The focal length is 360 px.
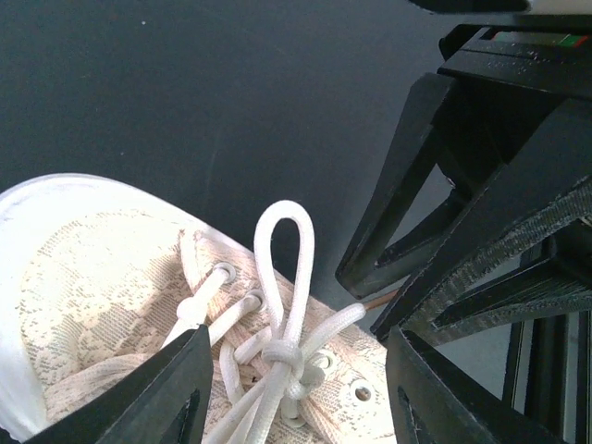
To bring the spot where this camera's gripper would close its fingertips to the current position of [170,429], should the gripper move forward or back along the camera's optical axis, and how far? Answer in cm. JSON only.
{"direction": "back", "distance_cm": 2.0}

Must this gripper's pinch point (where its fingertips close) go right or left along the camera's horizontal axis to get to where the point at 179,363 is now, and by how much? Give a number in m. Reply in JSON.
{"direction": "left", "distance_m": 0.024}

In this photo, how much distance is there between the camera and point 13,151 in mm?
176

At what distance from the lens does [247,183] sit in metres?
0.21

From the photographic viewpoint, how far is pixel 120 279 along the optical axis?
133 mm

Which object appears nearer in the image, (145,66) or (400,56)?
(145,66)

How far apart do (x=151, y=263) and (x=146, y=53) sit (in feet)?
0.52

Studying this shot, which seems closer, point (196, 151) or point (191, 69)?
point (196, 151)

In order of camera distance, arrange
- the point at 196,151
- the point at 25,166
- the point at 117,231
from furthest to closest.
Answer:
the point at 196,151 > the point at 25,166 > the point at 117,231

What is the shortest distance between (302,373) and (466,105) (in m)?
0.10

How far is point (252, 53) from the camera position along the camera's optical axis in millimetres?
257

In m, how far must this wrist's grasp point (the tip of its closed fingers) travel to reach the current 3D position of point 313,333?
0.02

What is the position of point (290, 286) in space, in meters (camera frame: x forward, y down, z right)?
(0.139, 0.023, -0.002)

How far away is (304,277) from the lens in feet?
0.40

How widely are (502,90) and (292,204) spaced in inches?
2.74

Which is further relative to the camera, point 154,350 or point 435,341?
point 154,350

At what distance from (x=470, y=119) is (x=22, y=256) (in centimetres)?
15.1

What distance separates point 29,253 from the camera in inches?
4.52

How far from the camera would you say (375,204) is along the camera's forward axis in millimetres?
126

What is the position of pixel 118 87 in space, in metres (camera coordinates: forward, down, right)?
(0.210, -0.080, -0.103)

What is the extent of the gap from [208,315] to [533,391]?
20.9 cm

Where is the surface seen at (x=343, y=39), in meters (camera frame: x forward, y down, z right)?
(0.299, -0.154, 0.039)

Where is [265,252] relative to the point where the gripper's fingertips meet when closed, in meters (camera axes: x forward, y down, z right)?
(0.026, -0.024, -0.011)

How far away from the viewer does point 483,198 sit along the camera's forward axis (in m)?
0.09

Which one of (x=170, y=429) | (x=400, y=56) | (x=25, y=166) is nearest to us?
(x=170, y=429)

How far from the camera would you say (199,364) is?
85 millimetres

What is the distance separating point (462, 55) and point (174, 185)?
14.8 cm
